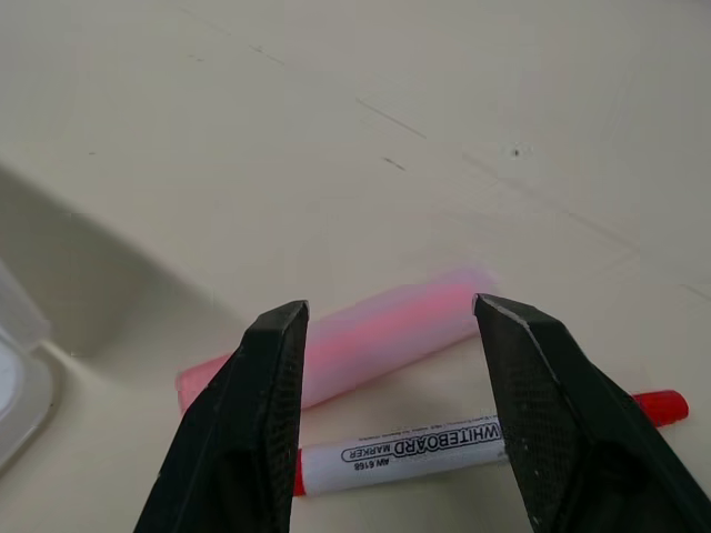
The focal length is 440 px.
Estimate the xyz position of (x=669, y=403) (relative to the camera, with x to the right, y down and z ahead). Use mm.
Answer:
(103, 44, 139)

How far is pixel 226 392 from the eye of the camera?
2.66 inches

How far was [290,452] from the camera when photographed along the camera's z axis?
80mm

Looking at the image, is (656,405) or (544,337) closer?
(544,337)

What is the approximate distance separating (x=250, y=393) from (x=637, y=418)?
56 millimetres

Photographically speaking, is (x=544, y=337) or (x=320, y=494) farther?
(x=320, y=494)

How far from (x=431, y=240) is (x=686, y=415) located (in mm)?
105

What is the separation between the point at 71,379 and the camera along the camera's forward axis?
15.6 cm

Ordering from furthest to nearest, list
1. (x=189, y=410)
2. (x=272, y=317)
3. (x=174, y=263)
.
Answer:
(x=174, y=263) → (x=272, y=317) → (x=189, y=410)

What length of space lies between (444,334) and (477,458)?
0.130 ft

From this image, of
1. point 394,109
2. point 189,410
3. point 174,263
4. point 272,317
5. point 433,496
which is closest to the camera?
point 189,410

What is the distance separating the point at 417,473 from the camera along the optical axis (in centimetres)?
13.1

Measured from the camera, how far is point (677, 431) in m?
0.144

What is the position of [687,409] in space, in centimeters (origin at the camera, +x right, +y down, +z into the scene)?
(10.9, 4.6, 14.0)

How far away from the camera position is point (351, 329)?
0.478 ft

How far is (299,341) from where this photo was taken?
0.318 ft

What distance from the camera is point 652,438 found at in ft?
0.200

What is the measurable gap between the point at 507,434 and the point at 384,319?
0.065 m

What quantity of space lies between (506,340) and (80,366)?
0.149 metres

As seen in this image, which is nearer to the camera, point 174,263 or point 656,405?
point 656,405

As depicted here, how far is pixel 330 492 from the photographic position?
13.4cm

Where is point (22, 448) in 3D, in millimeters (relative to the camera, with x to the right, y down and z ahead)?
(-109, 61, 144)

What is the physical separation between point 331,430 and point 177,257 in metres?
0.095
